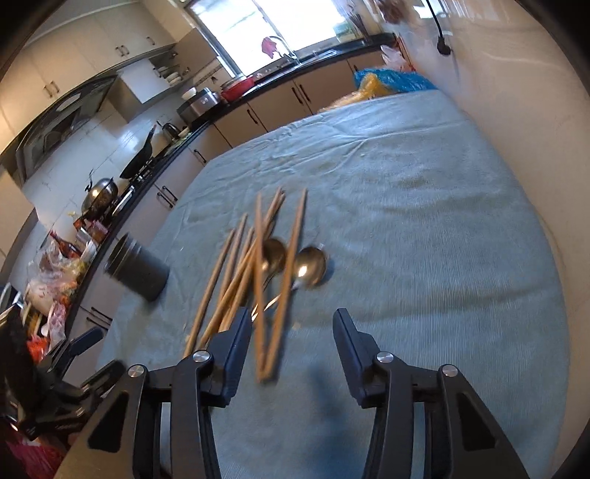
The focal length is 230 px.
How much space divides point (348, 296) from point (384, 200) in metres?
0.110

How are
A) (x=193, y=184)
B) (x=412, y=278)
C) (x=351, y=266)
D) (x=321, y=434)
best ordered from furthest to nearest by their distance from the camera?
(x=193, y=184), (x=351, y=266), (x=412, y=278), (x=321, y=434)

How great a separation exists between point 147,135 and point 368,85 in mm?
1812

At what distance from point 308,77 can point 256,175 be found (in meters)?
1.159

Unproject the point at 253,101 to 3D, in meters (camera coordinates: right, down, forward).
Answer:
(-0.254, -1.047, 1.282)

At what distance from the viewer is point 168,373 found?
70 millimetres

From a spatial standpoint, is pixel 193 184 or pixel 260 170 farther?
pixel 193 184

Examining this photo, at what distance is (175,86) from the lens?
1447mm

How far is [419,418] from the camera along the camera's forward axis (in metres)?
0.093

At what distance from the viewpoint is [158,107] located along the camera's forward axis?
153.6cm

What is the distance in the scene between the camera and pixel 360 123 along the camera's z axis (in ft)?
1.127

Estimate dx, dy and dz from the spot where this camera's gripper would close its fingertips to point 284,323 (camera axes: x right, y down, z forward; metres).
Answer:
(-0.007, 0.022, 0.058)

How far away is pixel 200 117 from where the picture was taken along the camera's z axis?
1.410m

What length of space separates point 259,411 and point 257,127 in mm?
1700

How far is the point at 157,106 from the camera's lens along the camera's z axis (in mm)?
1518

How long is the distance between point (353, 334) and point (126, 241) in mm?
343

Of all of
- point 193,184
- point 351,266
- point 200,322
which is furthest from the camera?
point 193,184

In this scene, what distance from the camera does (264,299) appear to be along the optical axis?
214 mm

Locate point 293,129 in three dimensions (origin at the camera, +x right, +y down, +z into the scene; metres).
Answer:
(0.006, -0.289, 0.465)

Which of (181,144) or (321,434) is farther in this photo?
(181,144)

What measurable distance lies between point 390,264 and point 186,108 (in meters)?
1.827

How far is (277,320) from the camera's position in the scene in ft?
0.609

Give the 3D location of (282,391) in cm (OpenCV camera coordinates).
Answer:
(-0.6, 10.4, 15.0)

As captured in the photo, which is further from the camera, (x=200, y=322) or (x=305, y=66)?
(x=305, y=66)

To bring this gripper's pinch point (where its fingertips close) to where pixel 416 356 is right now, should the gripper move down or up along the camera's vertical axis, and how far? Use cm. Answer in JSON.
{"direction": "down", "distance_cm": 3.0}

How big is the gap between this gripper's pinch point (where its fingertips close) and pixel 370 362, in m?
0.062

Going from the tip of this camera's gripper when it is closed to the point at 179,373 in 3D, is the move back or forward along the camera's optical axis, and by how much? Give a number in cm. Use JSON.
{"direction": "back", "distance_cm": 6.4}
